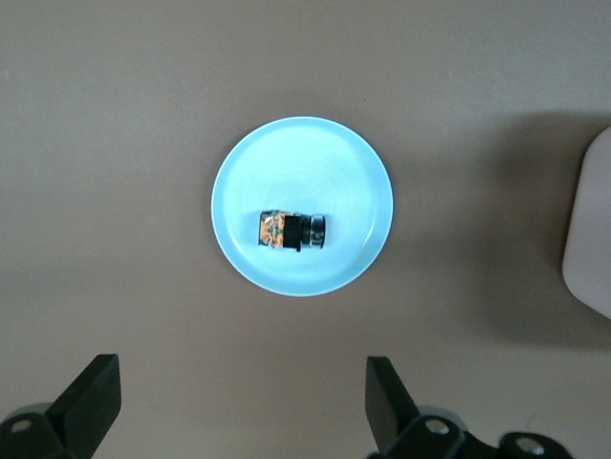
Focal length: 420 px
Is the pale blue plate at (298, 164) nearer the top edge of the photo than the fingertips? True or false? True.
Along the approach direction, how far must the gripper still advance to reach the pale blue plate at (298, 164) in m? 0.281 m.
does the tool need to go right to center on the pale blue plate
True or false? true
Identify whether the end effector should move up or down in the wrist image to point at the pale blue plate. Go up to aim at the pale blue plate.
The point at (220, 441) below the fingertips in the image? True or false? True.
